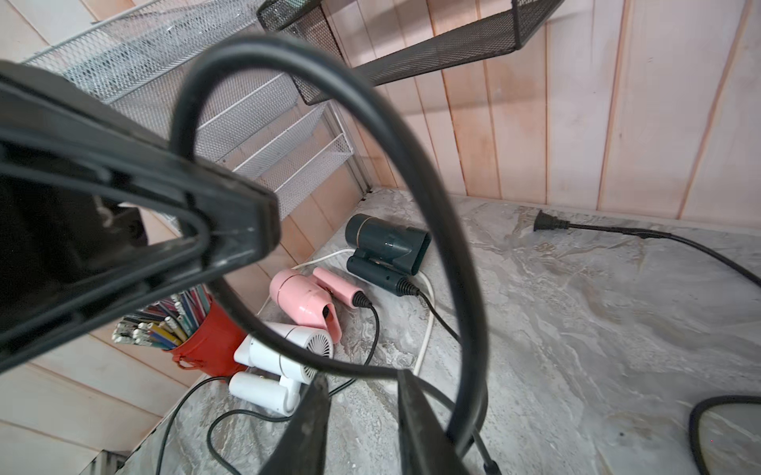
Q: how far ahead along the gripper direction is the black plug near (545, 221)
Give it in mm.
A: Estimated 284 mm.
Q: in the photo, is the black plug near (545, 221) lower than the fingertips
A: No.
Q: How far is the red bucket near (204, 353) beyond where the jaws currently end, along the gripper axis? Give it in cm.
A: That'd be 22.3 cm.
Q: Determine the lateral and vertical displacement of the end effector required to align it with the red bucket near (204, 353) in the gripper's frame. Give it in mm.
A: It's 247 mm to the left and 247 mm down in the gripper's frame.
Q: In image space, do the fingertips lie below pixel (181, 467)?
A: No.
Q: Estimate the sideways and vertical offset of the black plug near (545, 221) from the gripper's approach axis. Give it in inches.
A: The sideways and vertical offset from the gripper's axis to the black plug near (545, 221) is 10.0 in to the right and 2.6 in down.
